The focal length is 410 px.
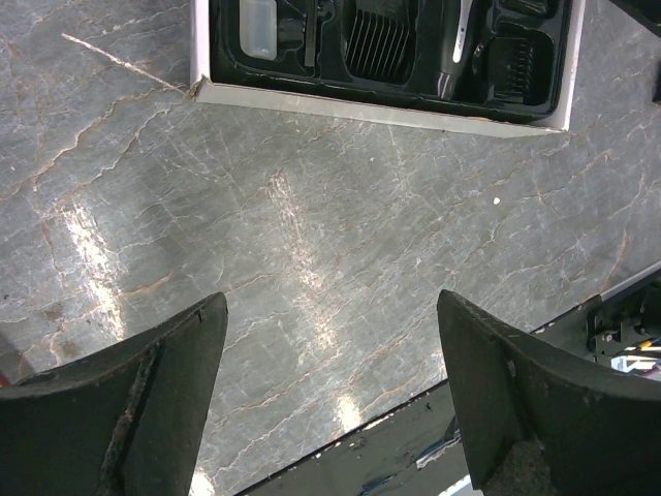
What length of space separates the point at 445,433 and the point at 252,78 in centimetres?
35.8

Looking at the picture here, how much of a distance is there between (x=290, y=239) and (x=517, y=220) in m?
0.228

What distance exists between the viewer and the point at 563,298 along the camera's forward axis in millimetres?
436

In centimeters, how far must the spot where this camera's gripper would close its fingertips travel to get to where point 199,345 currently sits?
5.0

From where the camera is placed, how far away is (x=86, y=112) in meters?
0.233

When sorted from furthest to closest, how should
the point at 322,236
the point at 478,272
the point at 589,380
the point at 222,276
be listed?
the point at 478,272, the point at 322,236, the point at 222,276, the point at 589,380

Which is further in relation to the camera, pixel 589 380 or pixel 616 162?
pixel 616 162

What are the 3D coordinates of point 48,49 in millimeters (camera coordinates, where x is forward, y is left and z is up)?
(221, 159, 110)

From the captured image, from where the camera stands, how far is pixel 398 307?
13.66 inches

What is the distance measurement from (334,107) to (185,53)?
9.8cm

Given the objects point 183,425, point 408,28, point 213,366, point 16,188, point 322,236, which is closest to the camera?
point 183,425

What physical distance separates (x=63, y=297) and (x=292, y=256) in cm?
14.7

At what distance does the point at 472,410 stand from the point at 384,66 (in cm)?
21.0

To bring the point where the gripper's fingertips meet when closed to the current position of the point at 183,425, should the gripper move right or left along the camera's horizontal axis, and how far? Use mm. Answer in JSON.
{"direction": "left", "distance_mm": 38}

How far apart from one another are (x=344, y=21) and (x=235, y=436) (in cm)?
29.6

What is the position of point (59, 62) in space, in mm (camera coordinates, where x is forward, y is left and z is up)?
(224, 155, 104)

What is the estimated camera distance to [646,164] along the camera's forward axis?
456mm

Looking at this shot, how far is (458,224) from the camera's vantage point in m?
0.359

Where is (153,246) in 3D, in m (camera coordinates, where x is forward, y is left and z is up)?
(0.260, 0.118, 0.002)

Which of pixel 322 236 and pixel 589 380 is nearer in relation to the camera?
pixel 589 380

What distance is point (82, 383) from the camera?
6.9cm

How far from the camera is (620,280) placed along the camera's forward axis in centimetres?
47.3

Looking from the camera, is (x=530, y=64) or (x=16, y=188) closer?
(x=16, y=188)

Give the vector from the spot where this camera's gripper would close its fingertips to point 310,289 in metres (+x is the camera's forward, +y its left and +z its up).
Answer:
(0.161, 0.018, -0.012)

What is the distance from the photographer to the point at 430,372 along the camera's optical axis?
37.5cm

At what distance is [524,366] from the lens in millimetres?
82

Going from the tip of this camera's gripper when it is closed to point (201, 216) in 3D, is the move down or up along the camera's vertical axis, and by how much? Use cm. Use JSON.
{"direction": "up", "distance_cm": 4.1}
